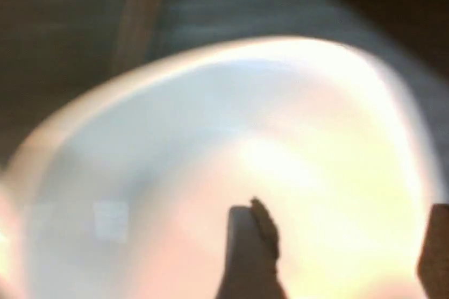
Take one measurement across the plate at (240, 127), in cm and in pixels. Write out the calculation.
Physical span ~ 15.9 cm
Edges: (9, 168), (437, 168)
Span in the image = 437 - 9 = 428 px
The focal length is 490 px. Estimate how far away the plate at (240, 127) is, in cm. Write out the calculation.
Depth = focal length * physical span / span in the image = 490 * 15.9 / 428 = 18.2 cm
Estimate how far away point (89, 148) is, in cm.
18.3
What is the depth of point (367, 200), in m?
0.181
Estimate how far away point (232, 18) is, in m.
0.188
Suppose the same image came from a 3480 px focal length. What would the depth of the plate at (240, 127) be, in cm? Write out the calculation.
Depth = focal length * physical span / span in the image = 3480 * 15.9 / 428 = 129.3 cm
